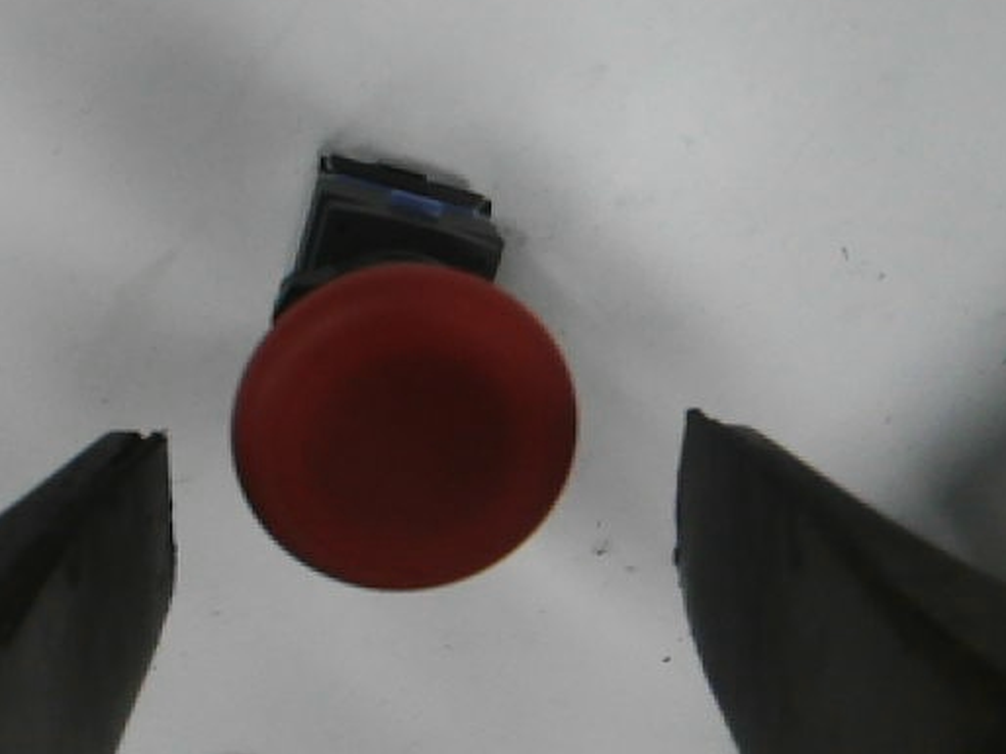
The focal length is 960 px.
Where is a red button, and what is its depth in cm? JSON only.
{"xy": [404, 427], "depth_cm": 10.3}
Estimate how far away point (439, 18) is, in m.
0.17
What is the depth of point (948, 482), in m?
0.20
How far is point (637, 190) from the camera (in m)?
0.18
